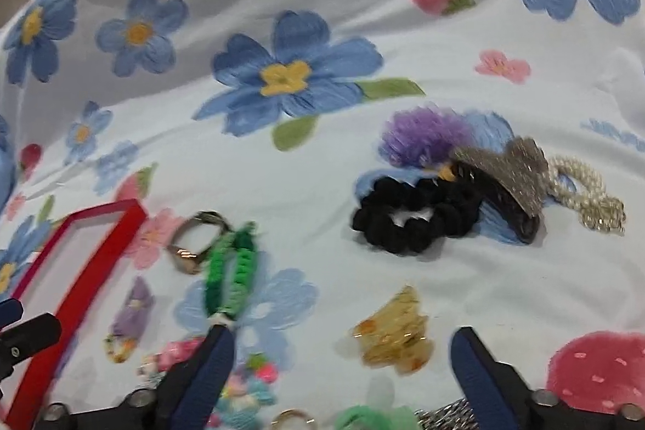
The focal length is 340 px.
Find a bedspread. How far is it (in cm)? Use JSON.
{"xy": [255, 69], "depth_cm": 47.6}
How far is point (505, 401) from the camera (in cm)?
7.1
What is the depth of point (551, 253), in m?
0.19
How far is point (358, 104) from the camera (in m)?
0.38
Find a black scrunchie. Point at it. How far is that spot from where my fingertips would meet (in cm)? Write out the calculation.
Where the fingertips would meet: at (343, 333), depth ≈ 12.9 cm
Black scrunchie: at (453, 203), depth ≈ 21.4 cm
Ahead = object depth − fingertip depth = 21.4 − 12.9 = 8.5 cm
Right of the fingertips ≈ 7.4 cm
Down from the fingertips ≈ -6.1 cm
Distance = √(ahead² + right² + down²) = √(8.5² + 7.4² + (-6.1)²) = 12.8 cm
